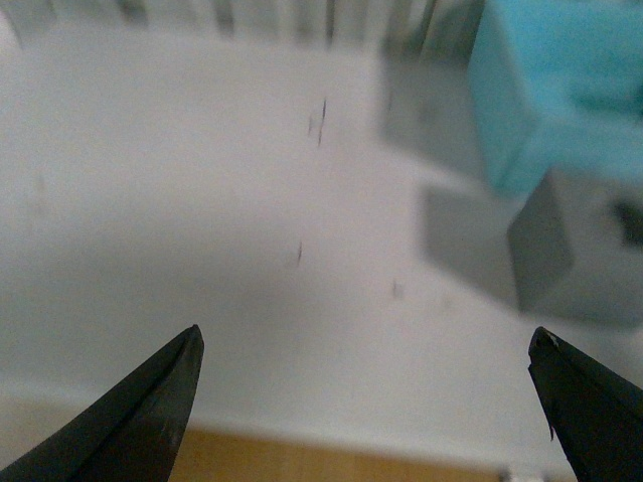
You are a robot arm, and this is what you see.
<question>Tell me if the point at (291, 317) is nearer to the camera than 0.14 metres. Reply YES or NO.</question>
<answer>NO</answer>
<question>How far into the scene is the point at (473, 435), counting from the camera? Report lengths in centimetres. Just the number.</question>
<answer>26.2</answer>
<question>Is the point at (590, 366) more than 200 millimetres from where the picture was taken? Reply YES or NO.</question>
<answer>NO</answer>
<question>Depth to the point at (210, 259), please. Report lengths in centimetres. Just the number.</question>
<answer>34.0</answer>
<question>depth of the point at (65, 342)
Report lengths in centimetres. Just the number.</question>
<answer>28.7</answer>
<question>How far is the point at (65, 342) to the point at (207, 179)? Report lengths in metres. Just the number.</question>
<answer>0.187</answer>
